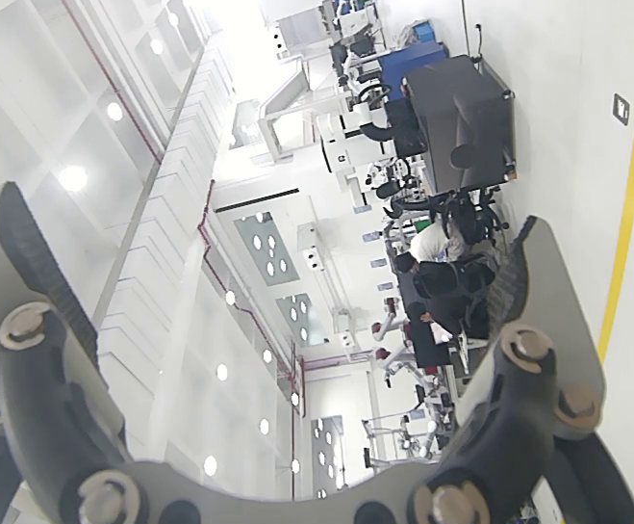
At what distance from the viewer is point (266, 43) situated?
24.236 feet

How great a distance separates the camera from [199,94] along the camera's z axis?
668.1cm

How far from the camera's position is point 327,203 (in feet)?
23.41

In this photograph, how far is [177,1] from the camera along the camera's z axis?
264.46 inches

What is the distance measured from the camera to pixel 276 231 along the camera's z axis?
7.38 meters

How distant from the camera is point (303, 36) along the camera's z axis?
7510 mm

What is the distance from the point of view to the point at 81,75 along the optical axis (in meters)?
5.22

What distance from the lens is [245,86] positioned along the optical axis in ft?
24.55
